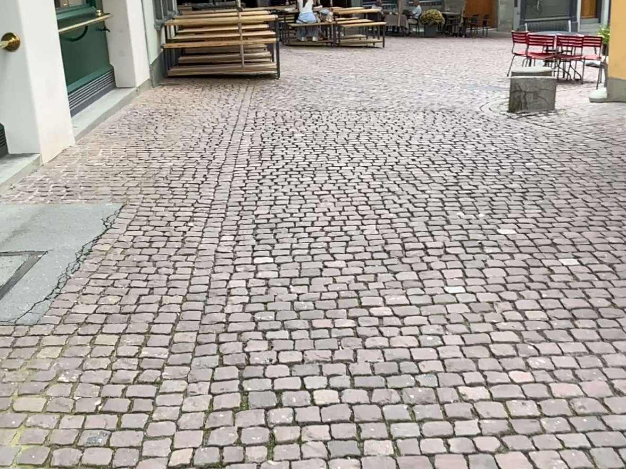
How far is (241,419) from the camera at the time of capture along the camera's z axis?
2894 mm

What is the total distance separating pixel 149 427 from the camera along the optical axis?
113 inches

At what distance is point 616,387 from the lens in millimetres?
3020

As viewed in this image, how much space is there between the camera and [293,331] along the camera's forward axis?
3.57 m

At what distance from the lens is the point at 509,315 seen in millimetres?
3659

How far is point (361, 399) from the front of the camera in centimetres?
300

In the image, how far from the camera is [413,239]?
467 centimetres

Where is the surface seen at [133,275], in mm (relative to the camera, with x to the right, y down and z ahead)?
(-899, 208, 4240)

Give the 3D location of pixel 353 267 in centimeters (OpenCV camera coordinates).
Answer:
(20, 17, 428)

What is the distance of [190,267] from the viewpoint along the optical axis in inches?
171

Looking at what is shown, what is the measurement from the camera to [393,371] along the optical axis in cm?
320

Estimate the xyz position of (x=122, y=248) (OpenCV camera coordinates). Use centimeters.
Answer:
(-105, 7, 464)
